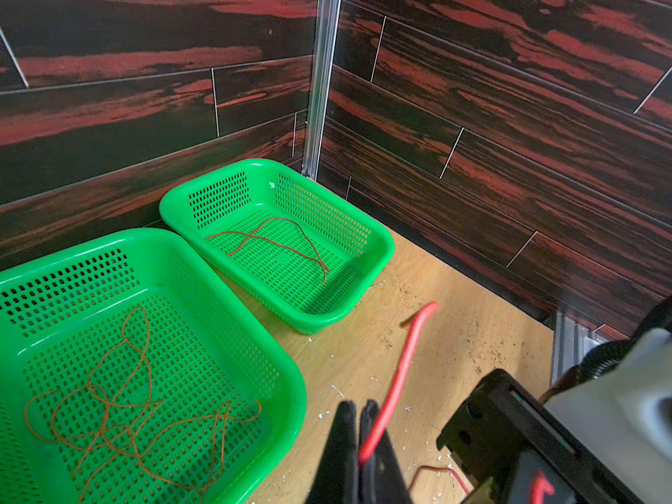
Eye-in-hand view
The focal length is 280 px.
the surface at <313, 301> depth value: 0.517 meters.
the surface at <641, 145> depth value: 0.410 meters.
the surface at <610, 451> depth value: 0.102 meters.
